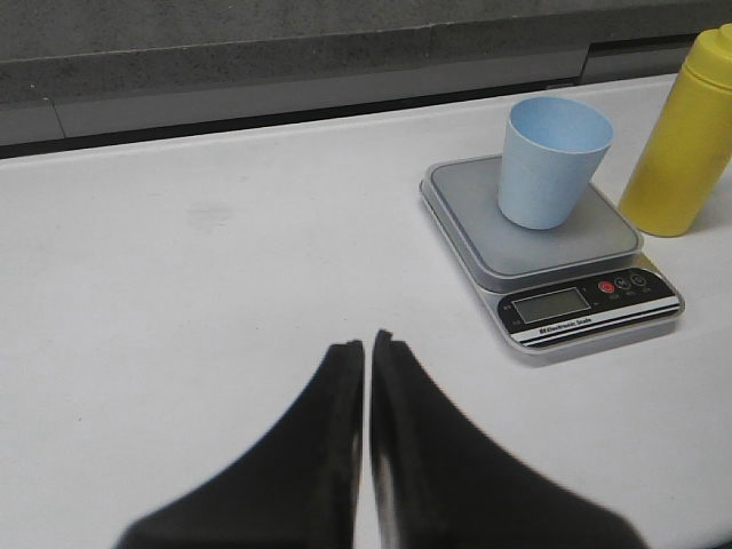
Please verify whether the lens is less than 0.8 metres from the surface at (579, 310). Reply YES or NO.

YES

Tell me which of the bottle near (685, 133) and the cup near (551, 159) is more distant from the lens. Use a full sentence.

In terms of distance to the camera, between the bottle near (685, 133) and the cup near (551, 159) the larger belongs to the bottle.

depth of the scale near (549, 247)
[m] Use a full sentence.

Relative to the camera, the scale near (549, 247) sits at a depth of 0.436 metres.

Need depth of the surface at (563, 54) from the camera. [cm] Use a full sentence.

In this image, the depth of the surface at (563, 54) is roughly 67.2 centimetres.

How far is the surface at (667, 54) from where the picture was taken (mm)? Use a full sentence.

The distance between the lens and the surface at (667, 54) is 723 millimetres.

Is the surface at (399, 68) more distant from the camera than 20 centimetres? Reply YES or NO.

YES

